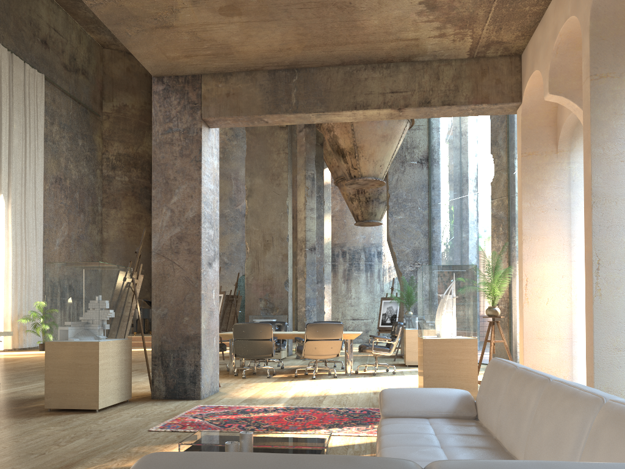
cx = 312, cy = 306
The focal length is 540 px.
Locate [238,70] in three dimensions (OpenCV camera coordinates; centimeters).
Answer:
(-86, -276, 627)

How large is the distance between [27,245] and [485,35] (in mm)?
14976

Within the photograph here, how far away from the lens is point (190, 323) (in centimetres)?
632

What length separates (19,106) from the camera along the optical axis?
15.9 m

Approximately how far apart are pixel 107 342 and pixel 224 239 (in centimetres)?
1500

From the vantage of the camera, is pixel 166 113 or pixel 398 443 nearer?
pixel 398 443

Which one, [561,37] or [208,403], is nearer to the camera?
[561,37]

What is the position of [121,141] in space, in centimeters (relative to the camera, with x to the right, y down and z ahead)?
(-759, -659, 2133)

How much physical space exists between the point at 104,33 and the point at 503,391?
22.1m

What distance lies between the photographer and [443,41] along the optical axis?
5.63 metres

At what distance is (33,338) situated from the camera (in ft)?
54.0

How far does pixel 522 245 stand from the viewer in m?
5.94

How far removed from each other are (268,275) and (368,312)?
7.04m

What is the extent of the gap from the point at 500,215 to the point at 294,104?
17.8 ft

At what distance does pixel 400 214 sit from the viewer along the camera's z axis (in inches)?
490

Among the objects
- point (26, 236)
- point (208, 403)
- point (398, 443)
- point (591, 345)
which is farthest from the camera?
point (26, 236)

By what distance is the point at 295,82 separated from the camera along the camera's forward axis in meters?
6.22

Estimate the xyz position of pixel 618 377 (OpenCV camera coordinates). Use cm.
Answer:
(227, 52, 397)

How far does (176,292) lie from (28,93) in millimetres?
13760

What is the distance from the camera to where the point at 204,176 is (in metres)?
6.46

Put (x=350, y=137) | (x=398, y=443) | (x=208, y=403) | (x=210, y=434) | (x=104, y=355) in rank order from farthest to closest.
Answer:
(x=350, y=137) > (x=208, y=403) > (x=104, y=355) > (x=210, y=434) > (x=398, y=443)

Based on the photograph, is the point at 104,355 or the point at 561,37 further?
the point at 104,355

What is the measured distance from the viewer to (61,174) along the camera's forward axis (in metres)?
18.3
